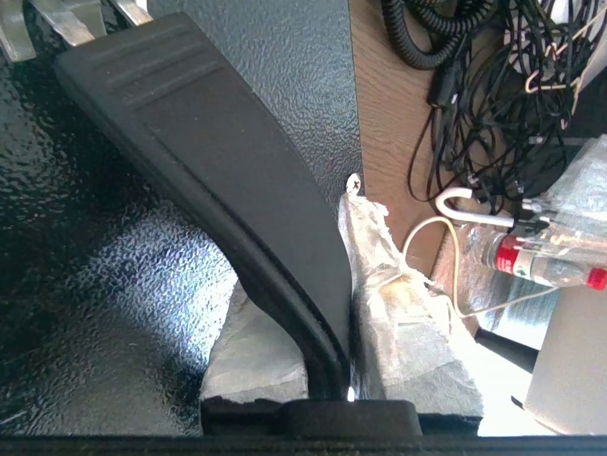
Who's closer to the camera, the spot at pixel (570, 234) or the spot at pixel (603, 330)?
The spot at pixel (570, 234)
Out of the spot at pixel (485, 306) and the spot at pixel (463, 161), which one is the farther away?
The spot at pixel (485, 306)
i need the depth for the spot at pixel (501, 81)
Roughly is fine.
78 centimeters
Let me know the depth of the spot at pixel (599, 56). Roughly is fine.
93 centimeters
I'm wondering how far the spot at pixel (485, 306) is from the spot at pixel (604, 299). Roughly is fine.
23 centimeters
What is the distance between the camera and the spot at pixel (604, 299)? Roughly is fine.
77 centimeters
